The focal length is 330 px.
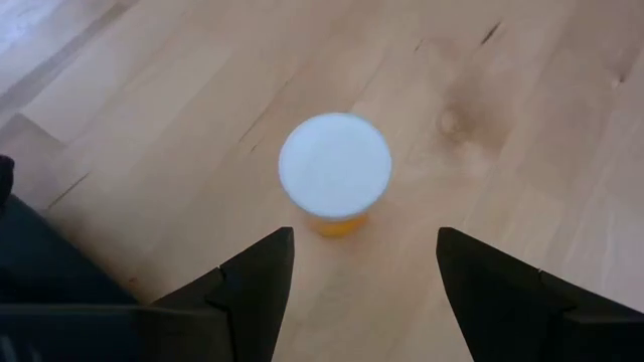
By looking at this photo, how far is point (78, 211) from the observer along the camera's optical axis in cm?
19.1

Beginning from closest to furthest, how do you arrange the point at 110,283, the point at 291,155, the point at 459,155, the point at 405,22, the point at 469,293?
the point at 469,293
the point at 291,155
the point at 110,283
the point at 459,155
the point at 405,22

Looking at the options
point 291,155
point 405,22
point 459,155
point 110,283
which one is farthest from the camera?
point 405,22

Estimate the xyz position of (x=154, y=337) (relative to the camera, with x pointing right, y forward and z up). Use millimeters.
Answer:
(-20, 39, -18)

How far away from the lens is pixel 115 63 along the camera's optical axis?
0.22m

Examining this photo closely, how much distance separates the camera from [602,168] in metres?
0.19

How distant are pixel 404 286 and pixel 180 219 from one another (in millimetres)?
130

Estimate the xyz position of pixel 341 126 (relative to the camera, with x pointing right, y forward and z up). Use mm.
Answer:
(7, 132, 24)

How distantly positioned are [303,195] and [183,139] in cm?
11.8

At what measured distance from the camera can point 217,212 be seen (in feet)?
0.62

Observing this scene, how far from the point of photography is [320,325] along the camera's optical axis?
167 mm

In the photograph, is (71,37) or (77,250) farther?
(71,37)

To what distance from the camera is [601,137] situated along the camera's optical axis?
19.5 centimetres

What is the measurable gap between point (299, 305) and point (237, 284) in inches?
4.46

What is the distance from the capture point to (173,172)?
7.76 inches

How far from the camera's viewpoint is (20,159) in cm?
20.3

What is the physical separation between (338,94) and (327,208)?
4.38 inches

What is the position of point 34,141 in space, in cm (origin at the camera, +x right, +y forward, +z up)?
(-18.6, 20.7, 2.8)

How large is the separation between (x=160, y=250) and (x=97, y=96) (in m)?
0.12

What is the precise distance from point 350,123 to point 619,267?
166mm

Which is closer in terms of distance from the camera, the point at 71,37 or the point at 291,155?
the point at 291,155

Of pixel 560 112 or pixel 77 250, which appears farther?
pixel 560 112

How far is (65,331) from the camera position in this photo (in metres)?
0.04
